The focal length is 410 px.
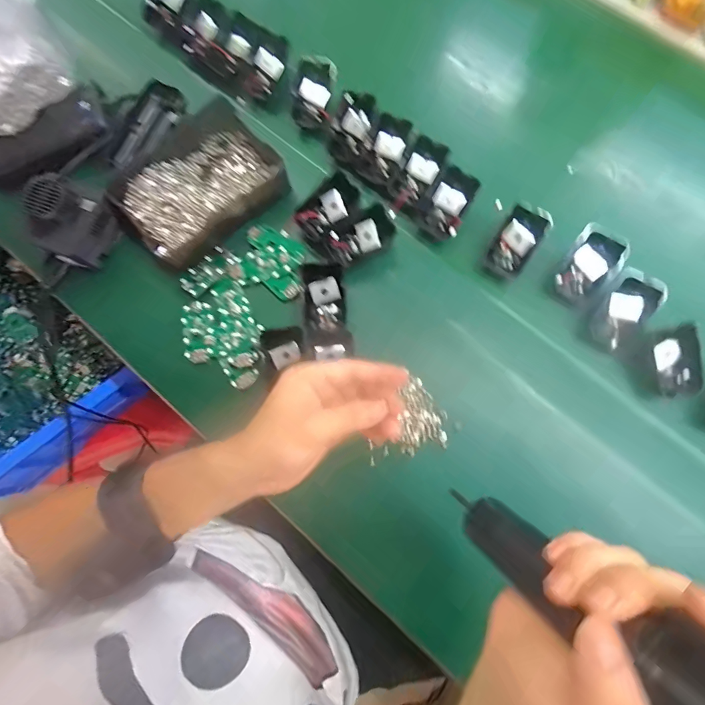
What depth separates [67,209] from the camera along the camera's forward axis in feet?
1.343

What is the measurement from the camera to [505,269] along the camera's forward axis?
1.409 ft

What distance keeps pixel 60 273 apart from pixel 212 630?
37.8cm

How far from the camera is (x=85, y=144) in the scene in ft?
1.466

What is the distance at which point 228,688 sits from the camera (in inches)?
11.05

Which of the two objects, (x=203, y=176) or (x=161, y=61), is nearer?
(x=203, y=176)

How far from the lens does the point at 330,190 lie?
1.388 ft

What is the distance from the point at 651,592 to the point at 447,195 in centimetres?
37.1

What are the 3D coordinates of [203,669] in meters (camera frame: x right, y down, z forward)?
(-0.104, 0.222, 0.284)

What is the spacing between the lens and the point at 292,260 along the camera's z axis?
1.416ft

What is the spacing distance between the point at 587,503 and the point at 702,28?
561 millimetres

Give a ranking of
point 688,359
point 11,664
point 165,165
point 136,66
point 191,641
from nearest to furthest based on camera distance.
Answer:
point 11,664 → point 191,641 → point 688,359 → point 165,165 → point 136,66

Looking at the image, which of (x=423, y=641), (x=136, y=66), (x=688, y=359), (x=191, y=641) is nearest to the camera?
(x=191, y=641)

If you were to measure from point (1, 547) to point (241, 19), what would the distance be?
0.580 metres

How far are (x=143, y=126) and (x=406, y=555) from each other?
53.2cm

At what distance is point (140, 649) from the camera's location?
0.261m

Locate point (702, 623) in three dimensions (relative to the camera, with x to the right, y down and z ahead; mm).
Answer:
(136, 105, 158)

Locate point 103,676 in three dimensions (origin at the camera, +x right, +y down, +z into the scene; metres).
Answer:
(-0.143, 0.186, 0.234)

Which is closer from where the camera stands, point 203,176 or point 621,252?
point 621,252

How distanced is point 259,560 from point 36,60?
1.872ft

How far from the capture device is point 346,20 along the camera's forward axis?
865 millimetres

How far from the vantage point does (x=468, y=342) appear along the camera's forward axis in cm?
45.7

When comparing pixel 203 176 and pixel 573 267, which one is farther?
pixel 203 176
